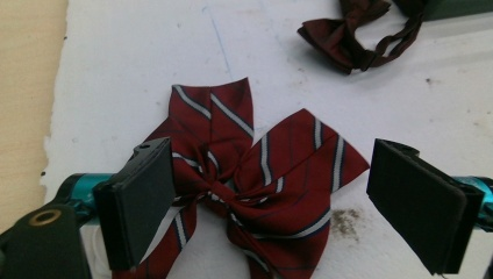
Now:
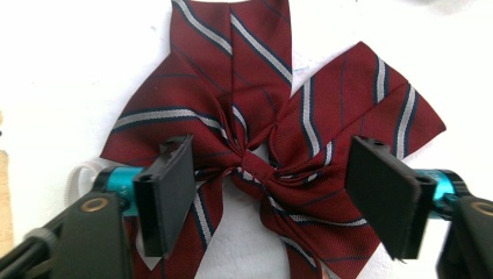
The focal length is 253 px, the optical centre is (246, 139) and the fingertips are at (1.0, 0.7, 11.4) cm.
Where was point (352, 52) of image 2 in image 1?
[296, 115]
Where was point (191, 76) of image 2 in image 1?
[180, 132]
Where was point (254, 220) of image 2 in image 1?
[222, 238]
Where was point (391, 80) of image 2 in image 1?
[325, 133]
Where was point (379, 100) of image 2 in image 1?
[317, 147]
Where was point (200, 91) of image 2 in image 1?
[186, 141]
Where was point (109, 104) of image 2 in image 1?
[122, 152]
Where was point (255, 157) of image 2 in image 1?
[222, 185]
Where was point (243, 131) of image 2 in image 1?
[215, 169]
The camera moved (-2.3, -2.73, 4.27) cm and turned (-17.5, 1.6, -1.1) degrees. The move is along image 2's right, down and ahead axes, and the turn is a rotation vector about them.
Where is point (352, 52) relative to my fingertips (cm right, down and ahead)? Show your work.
Same point in image 1: (296, 115)
Lens distortion: small
With the camera's turn undone = (296, 115) rotated by (17.5, -1.6, 1.1) degrees = (294, 33)
Shift in x = 294 − 352 = -58 px
Pixels from centre = 294 − 246 = 48 px
Depth = (focal length × move right − pixels from centre × move ahead) / shift = (253 × (-2.3) − 48 × 4.27) / (-58) = (-581.9 − 204.96) / (-58) = -786.86 / (-58) = 13.6 cm
Right of the camera = (x − centre x) × depth / focal length = (352 − 246) × 13.6 / 253 = 5.7 cm
Down from the camera = (y − centre y) × depth / focal length = (52 − 139) × 13.6 / 253 = -4.7 cm
From the fingertips = (right, down, depth) − fingertips = (5.7, -4.7, 13.6) − (1.0, 0.7, 11.4) = (4.7, -5.4, 2.2) cm
If I closed now, would that point be between the fingertips? no
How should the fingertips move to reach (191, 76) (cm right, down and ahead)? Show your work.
Same point in image 1: (180, 132)
Lens distortion: small
With the camera's turn undone = (180, 132) rotated by (17.5, -1.6, 1.1) degrees = (169, 50)
Shift in y = 50 − 76 = -26 px
Pixels from centre = 50 − 139 = -89 px
Depth = (focal length × move down − pixels from centre × move ahead) / shift = (253 × (-2.73) − (-89) × 4.27) / (-26) = (-690.69 − (-380.03)) / (-26) = -310.66 / (-26) = 11.9 cm
Right of the camera = (x − centre x) × depth / focal length = (191 − 246) × 11.9 / 253 = -2.6 cm
Down from the camera = (y − centre y) × depth / focal length = (76 − 139) × 11.9 / 253 = -3.0 cm
From the fingertips = (right, down, depth) − fingertips = (-2.6, -3.0, 11.9) − (1.0, 0.7, 11.4) = (-3.6, -3.7, 0.5) cm
If I closed now, would that point be between the fingertips? no
